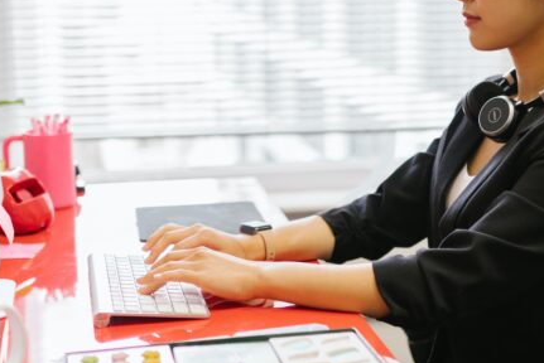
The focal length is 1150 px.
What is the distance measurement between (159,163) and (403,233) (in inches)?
47.0

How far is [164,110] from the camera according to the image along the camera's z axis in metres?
2.92

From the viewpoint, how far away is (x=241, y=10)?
291 cm

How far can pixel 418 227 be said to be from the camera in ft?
6.17

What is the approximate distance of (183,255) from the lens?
4.98 feet

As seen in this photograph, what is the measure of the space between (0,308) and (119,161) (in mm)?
1743

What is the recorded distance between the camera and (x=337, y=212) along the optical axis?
6.10ft

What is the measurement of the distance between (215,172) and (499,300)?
1578mm

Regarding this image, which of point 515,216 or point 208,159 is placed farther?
point 208,159

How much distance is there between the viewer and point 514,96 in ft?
5.63

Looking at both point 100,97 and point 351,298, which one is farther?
point 100,97

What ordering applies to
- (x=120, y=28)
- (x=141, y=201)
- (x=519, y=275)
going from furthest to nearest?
(x=120, y=28)
(x=141, y=201)
(x=519, y=275)

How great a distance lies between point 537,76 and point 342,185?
1.38 m

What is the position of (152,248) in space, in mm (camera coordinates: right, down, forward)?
(-167, 94, 1643)

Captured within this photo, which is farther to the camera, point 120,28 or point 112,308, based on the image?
point 120,28

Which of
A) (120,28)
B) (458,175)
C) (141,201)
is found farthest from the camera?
(120,28)

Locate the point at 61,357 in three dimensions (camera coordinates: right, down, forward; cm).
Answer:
(-23, 19, 131)

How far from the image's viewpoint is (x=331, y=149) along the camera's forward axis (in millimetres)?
3026

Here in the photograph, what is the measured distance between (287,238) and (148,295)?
0.35 metres

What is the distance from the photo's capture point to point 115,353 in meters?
1.26

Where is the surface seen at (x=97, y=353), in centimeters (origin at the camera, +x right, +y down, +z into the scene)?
(-18, 18, 126)

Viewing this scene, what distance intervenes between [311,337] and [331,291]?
157mm

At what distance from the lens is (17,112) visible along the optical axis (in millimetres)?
2875
